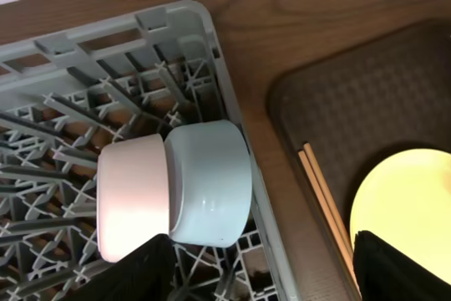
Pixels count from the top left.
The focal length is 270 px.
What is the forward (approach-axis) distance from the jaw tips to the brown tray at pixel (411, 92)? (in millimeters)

280 millimeters or so.

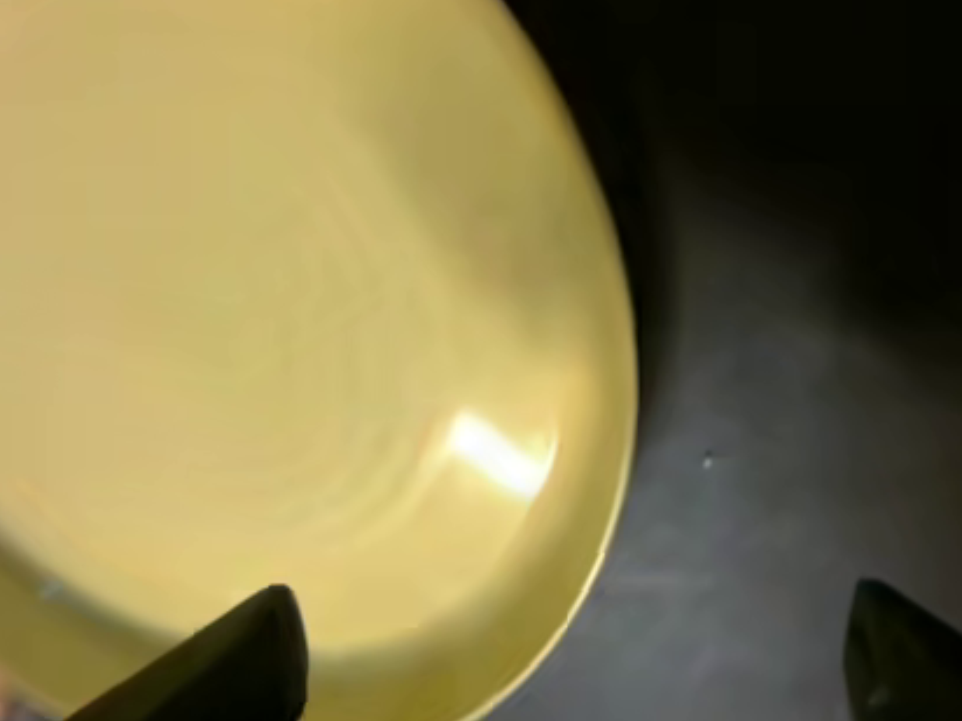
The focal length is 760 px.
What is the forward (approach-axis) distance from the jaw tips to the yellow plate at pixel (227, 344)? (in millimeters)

71 millimeters or so.

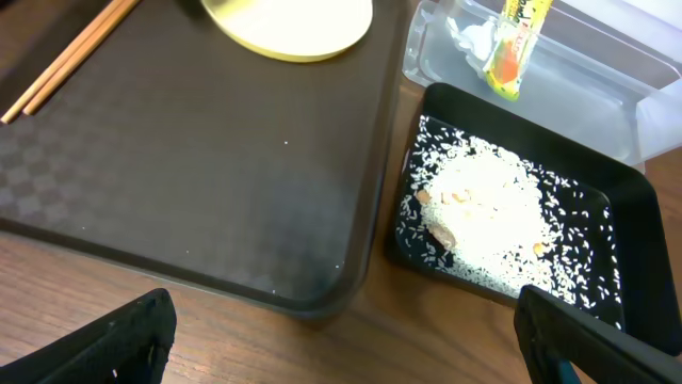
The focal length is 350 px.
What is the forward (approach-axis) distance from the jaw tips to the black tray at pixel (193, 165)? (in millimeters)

188 millimeters or so.

